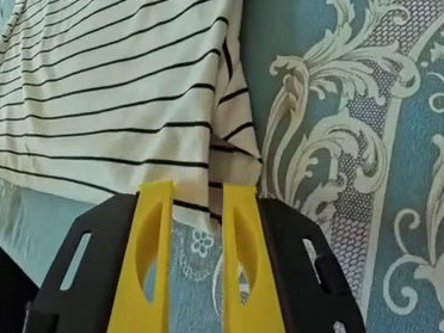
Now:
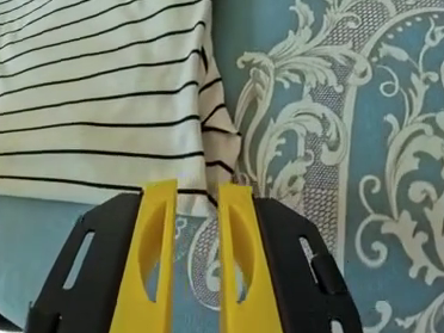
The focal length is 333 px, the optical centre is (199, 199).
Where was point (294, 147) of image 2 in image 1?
[326, 169]
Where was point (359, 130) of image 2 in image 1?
[401, 153]
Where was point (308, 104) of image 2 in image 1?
[344, 119]
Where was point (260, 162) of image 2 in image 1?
[289, 184]
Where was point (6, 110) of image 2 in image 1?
[53, 114]
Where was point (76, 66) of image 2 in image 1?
[112, 72]
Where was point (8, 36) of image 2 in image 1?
[56, 38]
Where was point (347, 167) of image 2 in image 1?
[384, 197]
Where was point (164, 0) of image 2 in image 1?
out of view
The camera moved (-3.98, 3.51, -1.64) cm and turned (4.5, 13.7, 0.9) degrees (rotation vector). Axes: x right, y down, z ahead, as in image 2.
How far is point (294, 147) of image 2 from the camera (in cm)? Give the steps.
Same point in image 1: (326, 169)
Lens distortion: too large to triangulate
Depth ≈ 24.1 cm
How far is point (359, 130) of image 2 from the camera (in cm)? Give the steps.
Same point in image 1: (401, 153)
Lens distortion: too large to triangulate
Depth ≈ 22.0 cm
